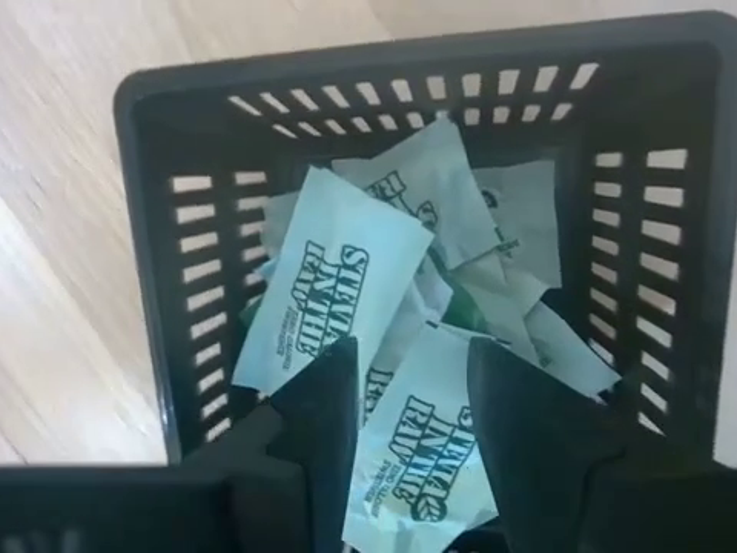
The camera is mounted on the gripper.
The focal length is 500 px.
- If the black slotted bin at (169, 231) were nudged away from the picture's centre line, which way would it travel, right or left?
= left
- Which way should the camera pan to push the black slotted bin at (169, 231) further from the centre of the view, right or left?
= right
